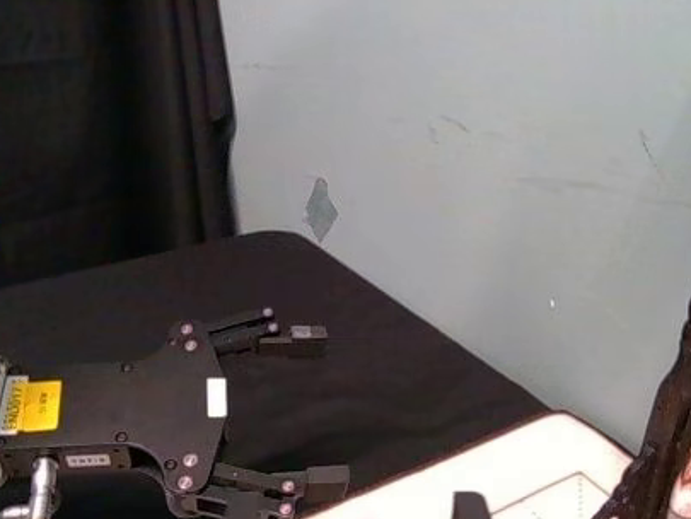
For point (611,376) versus point (509,328), the deeper object is point (509,328).
For point (231,215) versus point (543,458), the deeper object is point (231,215).
For point (45,280) versus point (642,17), the deeper object is point (45,280).
In the real scene, point (543,458) and point (444,325) are separated by 0.178 m, point to point.
The straight-line distance between point (231,215) and point (642,17) is 0.643 m.
The z-distance from the camera to point (444,325) is 0.595 m.
